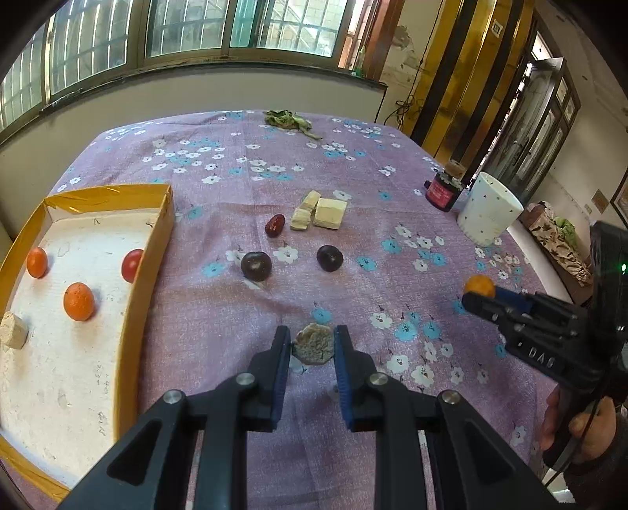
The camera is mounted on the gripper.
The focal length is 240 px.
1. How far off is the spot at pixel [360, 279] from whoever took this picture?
238 millimetres
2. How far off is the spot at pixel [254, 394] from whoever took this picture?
74 millimetres
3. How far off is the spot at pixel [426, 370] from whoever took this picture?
189 millimetres
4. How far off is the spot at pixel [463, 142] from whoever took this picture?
1092 millimetres
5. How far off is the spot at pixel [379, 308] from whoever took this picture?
223 millimetres
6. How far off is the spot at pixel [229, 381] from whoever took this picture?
76 millimetres
